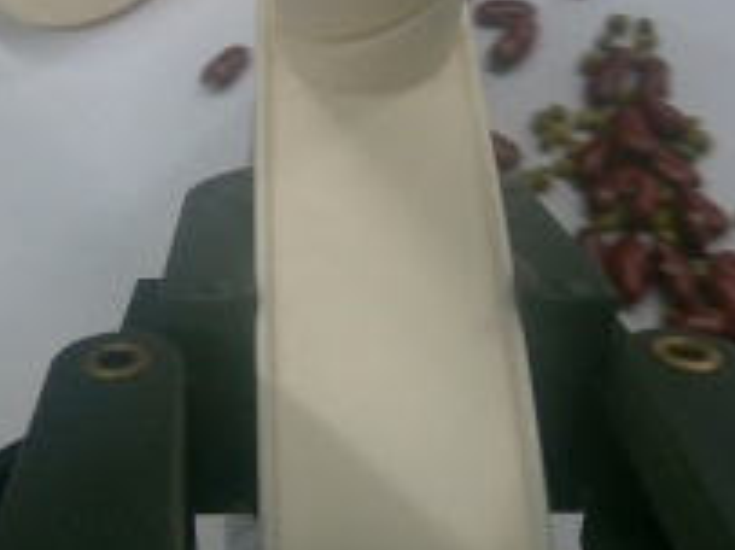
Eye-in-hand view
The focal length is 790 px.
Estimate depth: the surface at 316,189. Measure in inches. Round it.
3in from the camera.
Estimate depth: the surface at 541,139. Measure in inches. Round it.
7in from the camera.
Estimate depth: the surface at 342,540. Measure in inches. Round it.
3in from the camera.
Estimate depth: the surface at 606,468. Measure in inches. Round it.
3in from the camera.
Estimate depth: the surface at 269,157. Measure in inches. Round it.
3in from the camera.
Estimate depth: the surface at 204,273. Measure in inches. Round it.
3in from the camera.
